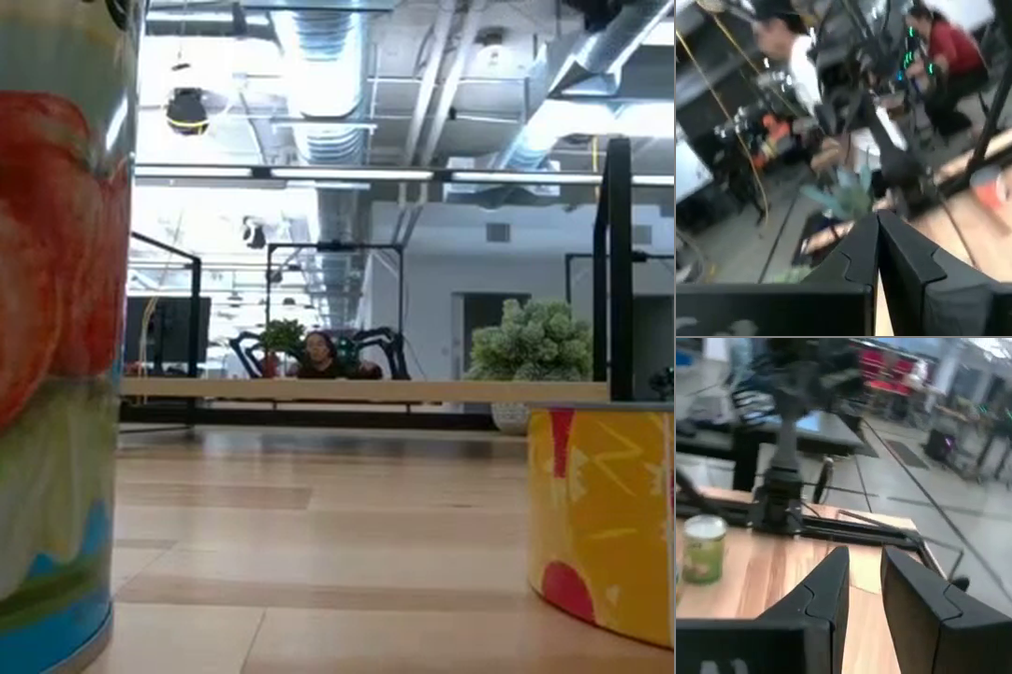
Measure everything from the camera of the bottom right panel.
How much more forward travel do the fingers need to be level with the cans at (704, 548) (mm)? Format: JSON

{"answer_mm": 327}

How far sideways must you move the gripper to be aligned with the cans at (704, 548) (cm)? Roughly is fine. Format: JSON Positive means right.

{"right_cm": -22}

